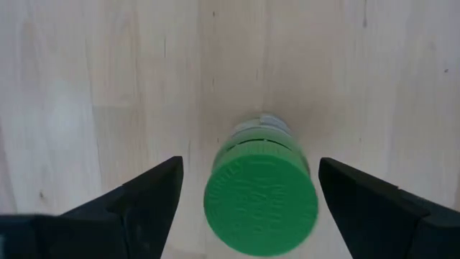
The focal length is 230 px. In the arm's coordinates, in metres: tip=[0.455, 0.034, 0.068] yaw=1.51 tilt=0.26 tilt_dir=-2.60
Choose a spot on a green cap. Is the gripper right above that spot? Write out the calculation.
Green cap: at (261, 200)
Going straight down, the gripper lands at: (251, 168)
Offset right in the image ~ 0.004 m
Offset up in the image ~ -0.005 m
Image right, in the arm's axes = (cos(yaw), sin(yaw)) = (cos(1.51), sin(1.51)) = (0.061, 0.998)
Image up, in the arm's axes = (-sin(yaw), cos(yaw)) = (-0.998, 0.061)
Move = offset right * image right + offset up * image up = 0.004 * (0.061, 0.998) + (-0.005) * (-0.998, 0.061) = (0.005, 0.004) m
Target = tip + move = (0.455, 0.034) + (0.005, 0.004) = (0.460, 0.038) m
Length of the move = sqrt(0.005**2 + 0.004**2) = 0.006 m
Lined up (within 0.02 m)? 0.006 < 0.02, so yes
